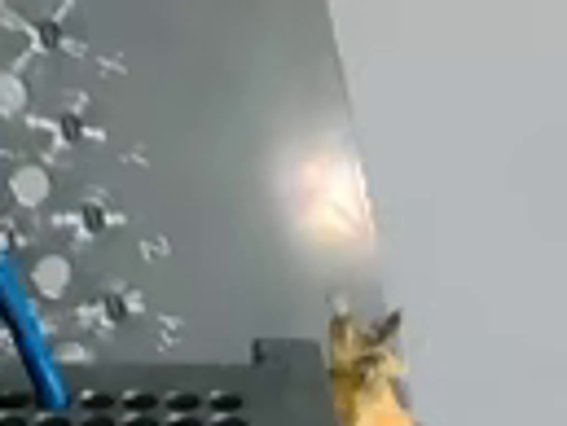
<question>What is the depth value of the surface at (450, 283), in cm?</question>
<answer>approximately 33.3 cm</answer>
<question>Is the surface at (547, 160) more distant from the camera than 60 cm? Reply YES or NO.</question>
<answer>NO</answer>
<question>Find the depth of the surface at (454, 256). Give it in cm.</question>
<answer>approximately 33.3 cm</answer>
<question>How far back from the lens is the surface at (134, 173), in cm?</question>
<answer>approximately 30.1 cm</answer>
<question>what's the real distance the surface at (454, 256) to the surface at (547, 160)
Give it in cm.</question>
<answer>approximately 3.3 cm</answer>
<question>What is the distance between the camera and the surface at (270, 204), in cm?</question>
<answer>approximately 30.9 cm</answer>
